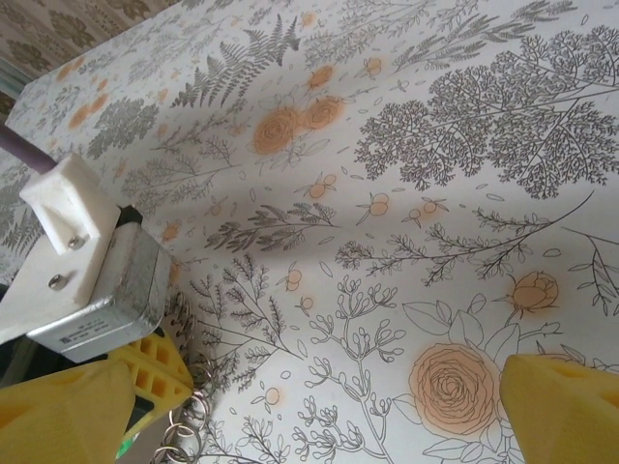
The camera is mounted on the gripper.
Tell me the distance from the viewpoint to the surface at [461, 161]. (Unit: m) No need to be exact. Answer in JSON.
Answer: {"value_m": 0.21}
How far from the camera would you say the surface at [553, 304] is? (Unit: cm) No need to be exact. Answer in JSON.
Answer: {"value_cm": 16}
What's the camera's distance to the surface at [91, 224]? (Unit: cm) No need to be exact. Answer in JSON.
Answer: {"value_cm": 14}
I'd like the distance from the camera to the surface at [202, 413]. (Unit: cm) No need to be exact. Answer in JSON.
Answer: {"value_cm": 23}
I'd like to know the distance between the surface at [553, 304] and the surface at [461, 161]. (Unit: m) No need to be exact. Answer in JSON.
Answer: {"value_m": 0.09}
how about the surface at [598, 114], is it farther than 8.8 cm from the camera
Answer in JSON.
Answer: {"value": true}
